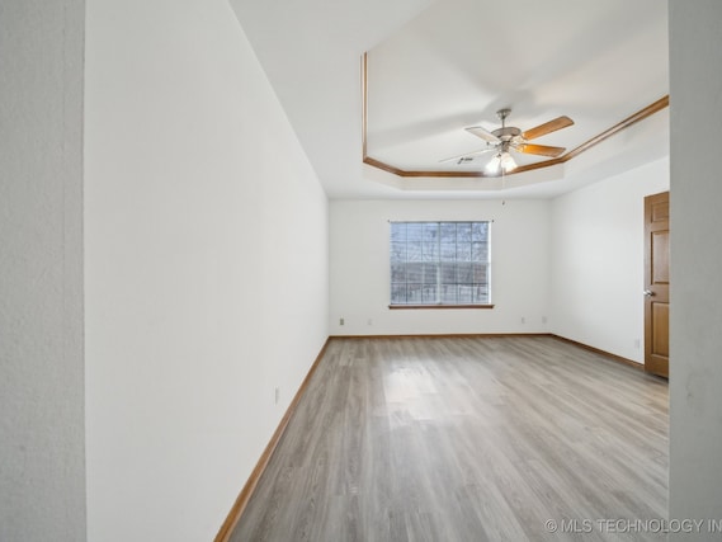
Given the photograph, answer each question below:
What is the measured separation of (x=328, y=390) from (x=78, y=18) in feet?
9.39

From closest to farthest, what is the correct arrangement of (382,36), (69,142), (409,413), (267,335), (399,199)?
(69,142) → (382,36) → (267,335) → (409,413) → (399,199)

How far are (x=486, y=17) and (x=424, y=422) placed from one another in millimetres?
2681

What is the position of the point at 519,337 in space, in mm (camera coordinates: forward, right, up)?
(5115, 2749, -1140)

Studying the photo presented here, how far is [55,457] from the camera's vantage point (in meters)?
0.50

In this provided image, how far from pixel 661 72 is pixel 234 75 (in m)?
3.02

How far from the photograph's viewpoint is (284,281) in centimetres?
231

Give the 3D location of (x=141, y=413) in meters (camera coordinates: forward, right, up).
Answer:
(0.83, -0.59, -0.38)

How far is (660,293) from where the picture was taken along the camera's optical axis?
10.6 feet

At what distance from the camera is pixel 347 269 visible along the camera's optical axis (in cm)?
516

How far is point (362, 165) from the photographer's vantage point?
11.9ft

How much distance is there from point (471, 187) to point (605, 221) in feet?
6.12

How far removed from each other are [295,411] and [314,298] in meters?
1.44

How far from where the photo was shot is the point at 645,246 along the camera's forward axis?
342 cm

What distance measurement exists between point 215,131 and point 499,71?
2097 millimetres

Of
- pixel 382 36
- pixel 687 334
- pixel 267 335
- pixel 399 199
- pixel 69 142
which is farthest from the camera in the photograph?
pixel 399 199

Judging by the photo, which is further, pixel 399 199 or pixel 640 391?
pixel 399 199

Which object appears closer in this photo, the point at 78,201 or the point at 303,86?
the point at 78,201

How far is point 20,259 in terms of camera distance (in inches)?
18.3

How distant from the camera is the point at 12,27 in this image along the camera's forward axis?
446mm

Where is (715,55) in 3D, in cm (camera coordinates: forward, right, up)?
(62, 76, 46)

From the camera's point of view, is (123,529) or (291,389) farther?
(291,389)

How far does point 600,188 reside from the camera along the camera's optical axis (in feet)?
13.5
